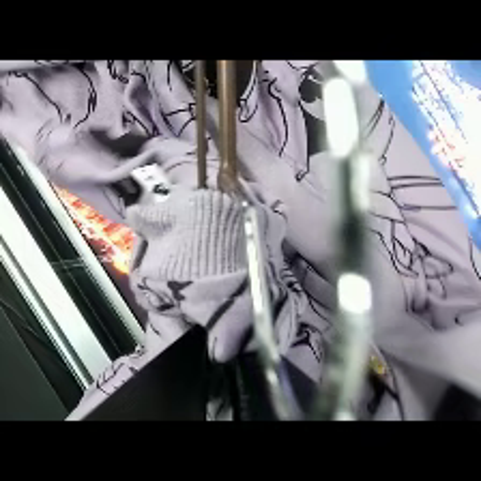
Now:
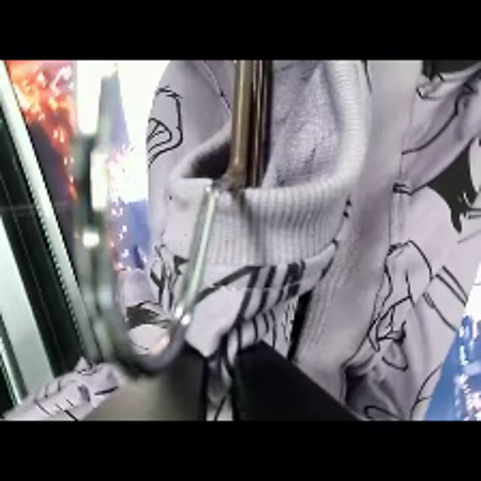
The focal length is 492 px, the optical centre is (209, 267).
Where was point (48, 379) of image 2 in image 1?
[108, 366]
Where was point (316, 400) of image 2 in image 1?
on the gripper
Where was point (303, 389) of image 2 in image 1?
on the gripper
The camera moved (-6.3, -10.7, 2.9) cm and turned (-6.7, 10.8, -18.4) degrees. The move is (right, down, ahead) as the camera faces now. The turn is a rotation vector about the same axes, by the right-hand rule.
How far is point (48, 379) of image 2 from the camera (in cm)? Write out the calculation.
Match in image 1: (108, 366)
Lens distortion: small
With the camera's turn undone = (108, 366) rotated by (6.7, -10.8, 18.4) degrees = (-9, 259)
Shift in y = 259 - 379 = -120 px
Pixels from centre = 259 - 267 = -8 px
Depth = (focal length * move down - pixels from centre * move ahead) / shift = (492 * (-10.7) - (-8) * 2.9) / (-120) = (-5264.4 - (-23.2)) / (-120) = -5241.2 / (-120) = 43.7 cm
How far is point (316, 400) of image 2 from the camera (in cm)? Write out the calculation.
Match in image 1: it moves with the camera, so can't triangulate
Estimated depth ~ 14.4 cm
